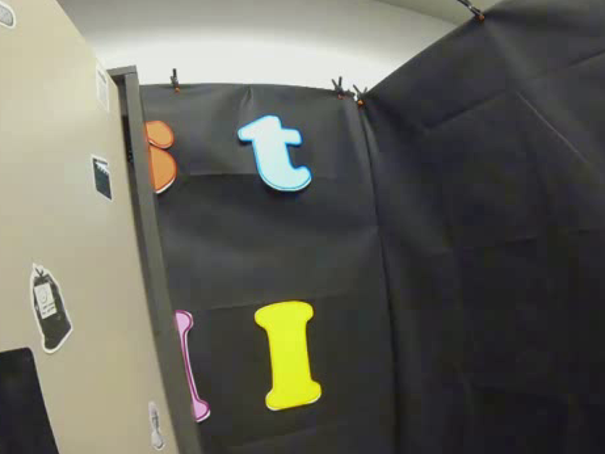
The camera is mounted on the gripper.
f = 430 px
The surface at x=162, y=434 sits 32.8 centimetres from the camera.
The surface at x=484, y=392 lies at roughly 83.7 centimetres from the camera.
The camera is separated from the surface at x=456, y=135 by 95.1 centimetres.
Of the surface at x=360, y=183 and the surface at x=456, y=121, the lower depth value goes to the surface at x=456, y=121.
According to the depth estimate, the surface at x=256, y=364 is 97.7 centimetres from the camera.
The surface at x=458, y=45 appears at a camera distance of 88.8 centimetres.
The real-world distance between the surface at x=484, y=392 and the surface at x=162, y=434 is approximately 78.2 centimetres.
